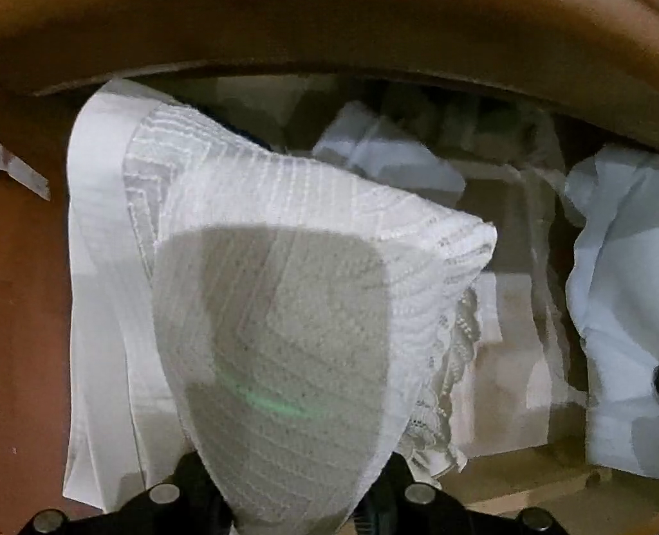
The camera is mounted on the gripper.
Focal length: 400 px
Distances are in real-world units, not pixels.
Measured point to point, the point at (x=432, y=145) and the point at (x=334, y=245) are 193 millimeters apart.
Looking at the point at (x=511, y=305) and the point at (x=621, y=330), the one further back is the point at (x=511, y=305).
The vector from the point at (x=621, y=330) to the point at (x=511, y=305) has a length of 79 millimeters.
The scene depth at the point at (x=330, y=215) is 73 millimeters.
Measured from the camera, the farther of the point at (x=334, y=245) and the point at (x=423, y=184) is the point at (x=423, y=184).
